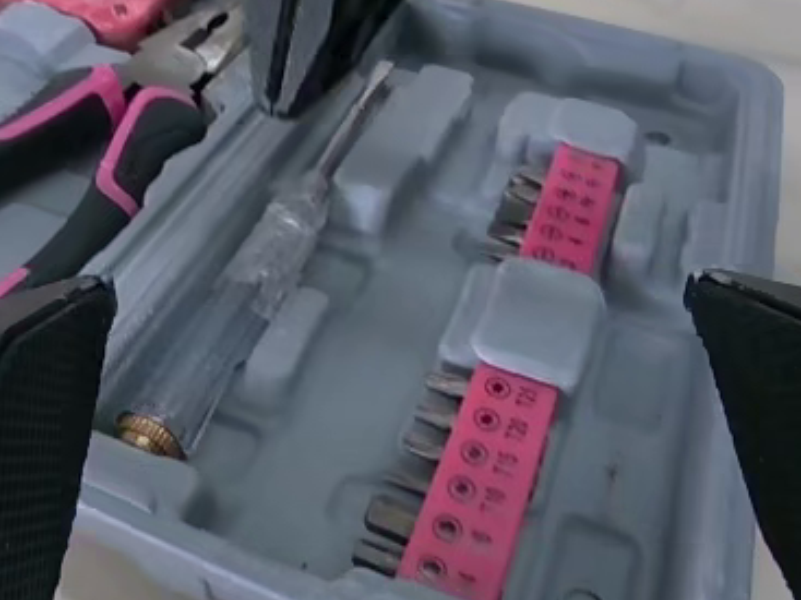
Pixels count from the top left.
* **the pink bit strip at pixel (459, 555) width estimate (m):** 0.016
